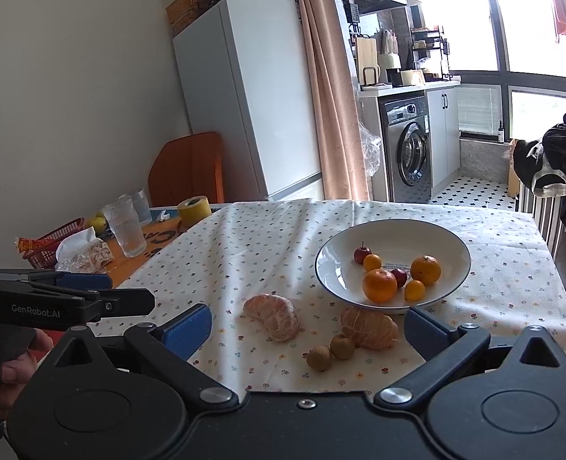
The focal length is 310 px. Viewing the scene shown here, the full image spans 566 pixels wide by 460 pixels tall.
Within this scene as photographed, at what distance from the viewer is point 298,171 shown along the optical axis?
134.9 cm

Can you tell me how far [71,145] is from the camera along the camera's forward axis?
1.141 meters

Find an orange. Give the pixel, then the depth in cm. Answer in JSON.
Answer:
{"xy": [379, 286], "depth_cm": 34.3}

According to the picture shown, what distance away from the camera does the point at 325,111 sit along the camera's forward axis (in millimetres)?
1325

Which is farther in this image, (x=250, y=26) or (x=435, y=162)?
(x=435, y=162)

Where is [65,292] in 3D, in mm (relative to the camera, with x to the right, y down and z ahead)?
(-139, 39, 156)

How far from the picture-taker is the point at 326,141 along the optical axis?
1.376 m

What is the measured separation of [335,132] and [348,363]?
1228 mm

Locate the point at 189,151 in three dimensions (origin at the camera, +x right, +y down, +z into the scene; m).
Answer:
(-0.446, -0.371, 1.380)

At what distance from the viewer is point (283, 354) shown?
32.6 centimetres

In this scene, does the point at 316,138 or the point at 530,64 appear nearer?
the point at 316,138

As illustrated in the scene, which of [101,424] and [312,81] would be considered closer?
[101,424]

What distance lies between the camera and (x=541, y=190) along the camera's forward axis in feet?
2.848

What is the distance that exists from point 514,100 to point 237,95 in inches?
95.54

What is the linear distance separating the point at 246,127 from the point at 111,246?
70.2 centimetres

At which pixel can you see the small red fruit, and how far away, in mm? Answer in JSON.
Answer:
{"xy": [400, 276], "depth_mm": 365}

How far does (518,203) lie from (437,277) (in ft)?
3.677

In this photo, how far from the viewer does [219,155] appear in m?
1.283

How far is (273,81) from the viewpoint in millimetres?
1158
